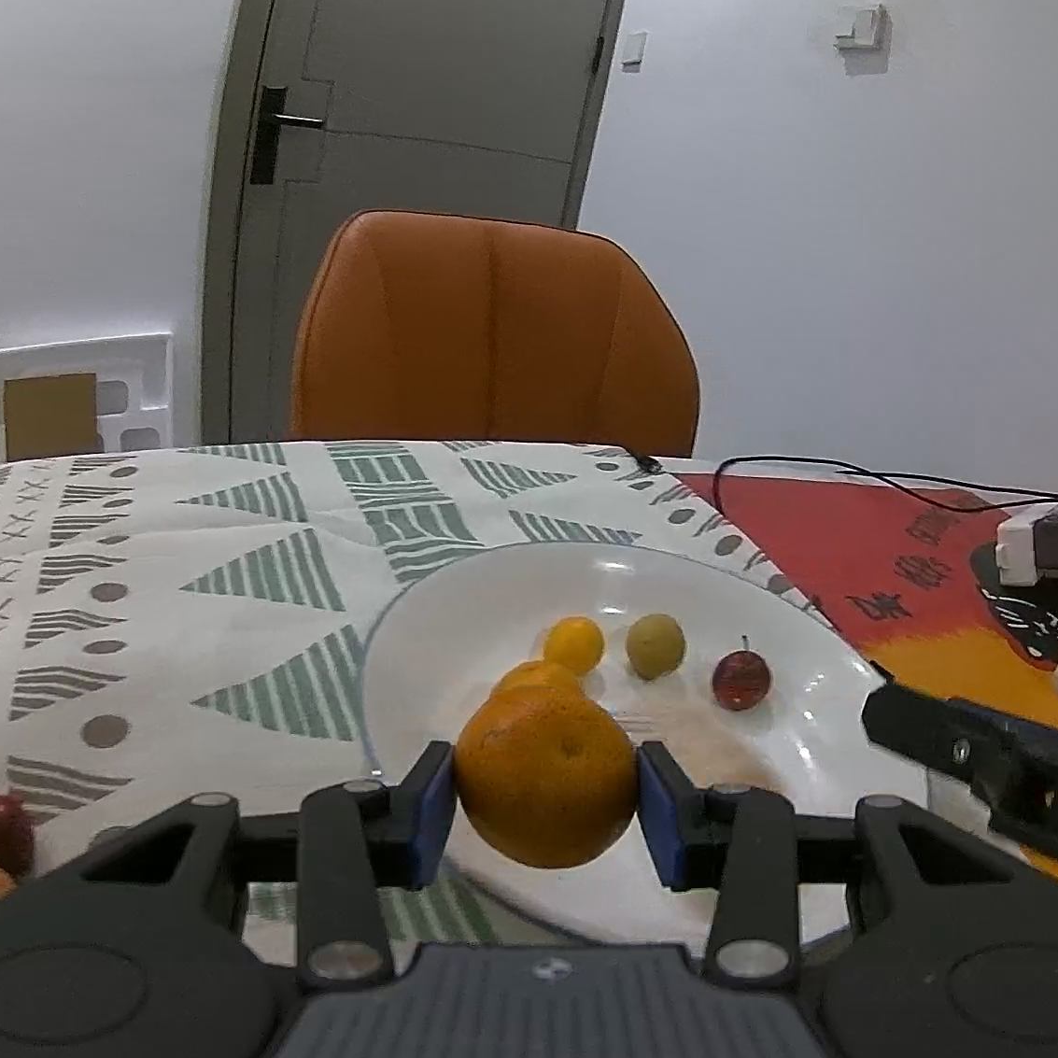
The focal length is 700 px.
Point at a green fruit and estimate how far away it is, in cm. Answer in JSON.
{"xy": [655, 646], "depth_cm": 28.5}
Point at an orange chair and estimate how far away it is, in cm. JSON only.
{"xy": [492, 329], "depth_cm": 73.2}
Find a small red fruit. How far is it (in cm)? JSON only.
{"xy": [741, 681], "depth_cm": 27.7}
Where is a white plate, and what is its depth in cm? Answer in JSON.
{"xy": [822, 731], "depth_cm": 26.3}
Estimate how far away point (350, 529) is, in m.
0.353
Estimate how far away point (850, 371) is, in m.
0.924
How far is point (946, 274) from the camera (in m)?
0.732
